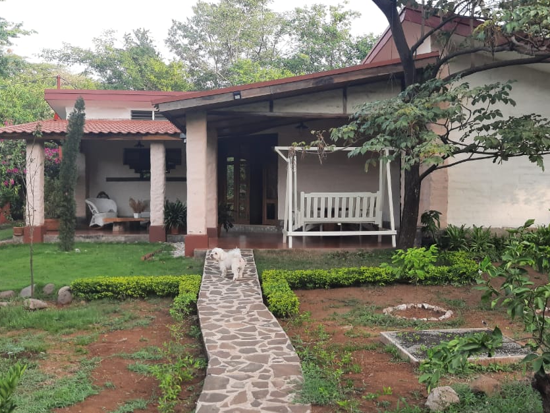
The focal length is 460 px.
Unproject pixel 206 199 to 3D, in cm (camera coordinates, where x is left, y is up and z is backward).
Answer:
(142, 15, -968)

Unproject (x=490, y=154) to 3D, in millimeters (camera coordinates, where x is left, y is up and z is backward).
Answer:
(-3904, 938, -7996)

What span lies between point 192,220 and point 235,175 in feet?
14.1

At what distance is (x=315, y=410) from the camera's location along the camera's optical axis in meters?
3.61

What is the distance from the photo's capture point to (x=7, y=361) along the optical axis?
4.84 m

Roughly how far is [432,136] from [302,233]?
10.4 feet

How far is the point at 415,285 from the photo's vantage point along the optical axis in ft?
25.2

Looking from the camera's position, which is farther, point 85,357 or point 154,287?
point 154,287

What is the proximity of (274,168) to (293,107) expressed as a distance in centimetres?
367

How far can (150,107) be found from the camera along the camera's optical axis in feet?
54.1

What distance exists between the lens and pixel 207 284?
755 centimetres

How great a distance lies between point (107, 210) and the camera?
1432 cm

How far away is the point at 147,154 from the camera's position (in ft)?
50.2

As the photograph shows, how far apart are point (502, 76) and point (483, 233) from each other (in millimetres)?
3442

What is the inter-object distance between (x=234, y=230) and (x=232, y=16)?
21.3 metres

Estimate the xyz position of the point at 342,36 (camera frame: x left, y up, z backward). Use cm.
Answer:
(-426, 1059, -2792)

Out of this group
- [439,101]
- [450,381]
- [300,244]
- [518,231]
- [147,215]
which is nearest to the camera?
[518,231]

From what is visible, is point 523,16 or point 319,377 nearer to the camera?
point 319,377

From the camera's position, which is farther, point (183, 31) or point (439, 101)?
point (183, 31)

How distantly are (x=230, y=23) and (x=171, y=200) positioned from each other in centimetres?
1915

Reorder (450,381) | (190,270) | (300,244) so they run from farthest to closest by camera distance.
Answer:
(300,244)
(190,270)
(450,381)

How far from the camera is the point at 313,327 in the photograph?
225 inches

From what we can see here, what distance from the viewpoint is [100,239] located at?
41.0 feet
